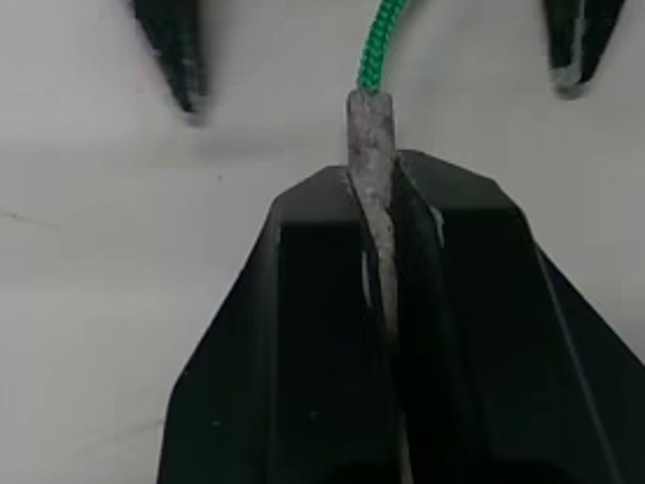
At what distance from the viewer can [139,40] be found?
0.347 feet

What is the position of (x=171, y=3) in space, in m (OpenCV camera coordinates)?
(-0.016, -0.026, 0.096)

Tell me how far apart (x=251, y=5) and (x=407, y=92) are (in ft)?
0.07

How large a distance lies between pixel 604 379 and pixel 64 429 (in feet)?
0.18

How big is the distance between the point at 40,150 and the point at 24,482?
35mm

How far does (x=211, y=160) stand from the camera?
0.338 feet

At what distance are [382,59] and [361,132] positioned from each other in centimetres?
1.2

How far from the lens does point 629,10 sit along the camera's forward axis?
0.11 m

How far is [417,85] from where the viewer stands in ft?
0.34

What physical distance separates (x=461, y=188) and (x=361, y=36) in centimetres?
3.1

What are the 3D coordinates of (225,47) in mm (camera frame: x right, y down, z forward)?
(-11, -23, 106)

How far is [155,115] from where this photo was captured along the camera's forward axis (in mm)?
104

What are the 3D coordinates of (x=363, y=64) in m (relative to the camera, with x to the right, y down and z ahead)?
(0.005, -0.021, 0.105)

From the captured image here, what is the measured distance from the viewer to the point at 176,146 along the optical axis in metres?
0.10

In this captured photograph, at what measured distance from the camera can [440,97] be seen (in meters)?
0.10

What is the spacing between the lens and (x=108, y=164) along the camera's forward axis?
0.10 metres

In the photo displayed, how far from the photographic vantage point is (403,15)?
0.11 m

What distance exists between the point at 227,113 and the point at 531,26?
3.7 centimetres
